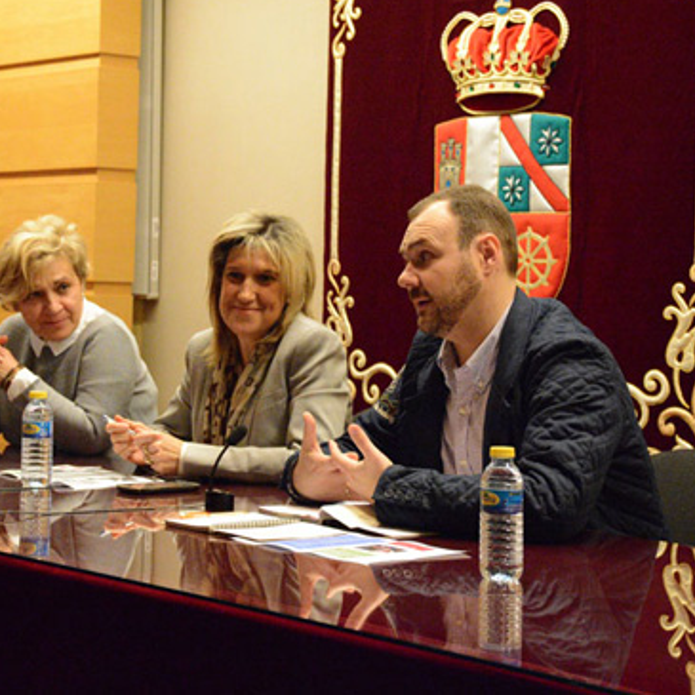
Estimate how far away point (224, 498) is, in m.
2.531
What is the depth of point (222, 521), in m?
2.365
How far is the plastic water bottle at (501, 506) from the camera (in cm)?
198.4
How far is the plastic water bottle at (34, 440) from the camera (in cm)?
290.2
